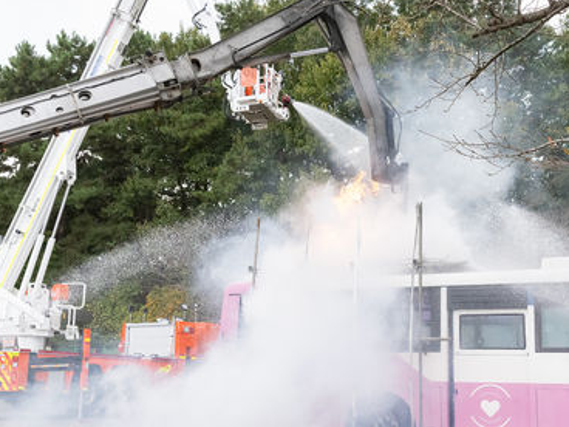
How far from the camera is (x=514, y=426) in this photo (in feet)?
33.5

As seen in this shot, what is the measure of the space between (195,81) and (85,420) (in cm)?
944

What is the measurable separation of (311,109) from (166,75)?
540 cm

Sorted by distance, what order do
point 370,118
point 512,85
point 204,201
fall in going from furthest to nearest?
1. point 204,201
2. point 512,85
3. point 370,118

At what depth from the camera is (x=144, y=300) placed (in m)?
30.1

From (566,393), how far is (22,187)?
1089 inches

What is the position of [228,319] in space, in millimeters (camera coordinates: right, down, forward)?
(-1025, 1943, 12874)

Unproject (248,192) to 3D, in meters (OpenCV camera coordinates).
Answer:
(-1.49, -0.85, 29.57)

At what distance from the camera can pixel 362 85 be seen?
26.9 ft

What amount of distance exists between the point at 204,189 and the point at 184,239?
3.61m

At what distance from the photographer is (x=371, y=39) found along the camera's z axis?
23100mm

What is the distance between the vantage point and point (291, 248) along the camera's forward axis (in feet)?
44.5

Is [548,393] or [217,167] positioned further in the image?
[217,167]

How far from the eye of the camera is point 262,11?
3119 centimetres

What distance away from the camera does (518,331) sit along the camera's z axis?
34.7 ft

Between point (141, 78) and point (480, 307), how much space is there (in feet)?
20.7

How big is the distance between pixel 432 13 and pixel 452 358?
590 cm

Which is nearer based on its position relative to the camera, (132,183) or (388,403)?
(388,403)

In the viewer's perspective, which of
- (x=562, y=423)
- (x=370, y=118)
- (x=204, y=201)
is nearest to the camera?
(x=370, y=118)

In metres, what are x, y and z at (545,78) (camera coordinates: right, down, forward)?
(8.32, -4.31, 22.44)

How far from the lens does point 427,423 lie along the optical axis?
10.8m

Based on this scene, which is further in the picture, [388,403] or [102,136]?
[102,136]

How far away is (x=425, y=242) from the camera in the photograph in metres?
13.3
